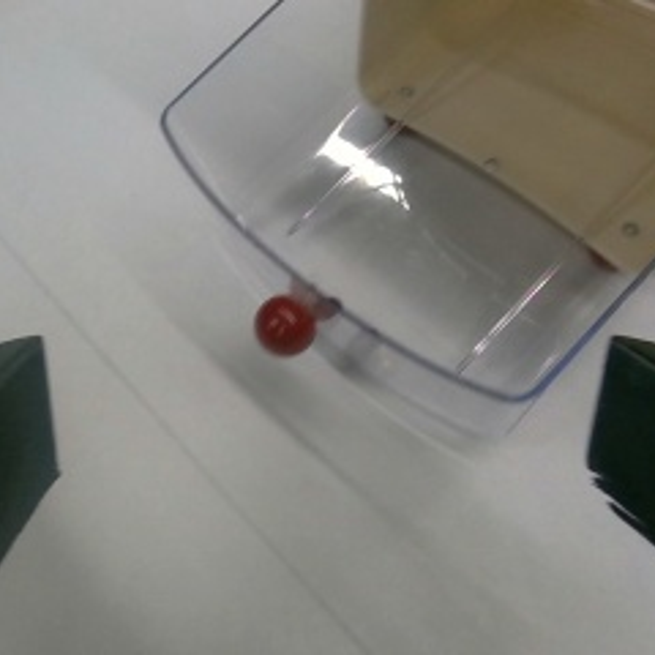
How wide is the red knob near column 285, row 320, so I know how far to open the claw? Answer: Width-wise, the red knob near column 285, row 320 comes in at 1.7cm.
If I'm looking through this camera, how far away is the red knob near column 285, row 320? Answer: The red knob near column 285, row 320 lies at roughly 15.7cm from the camera.
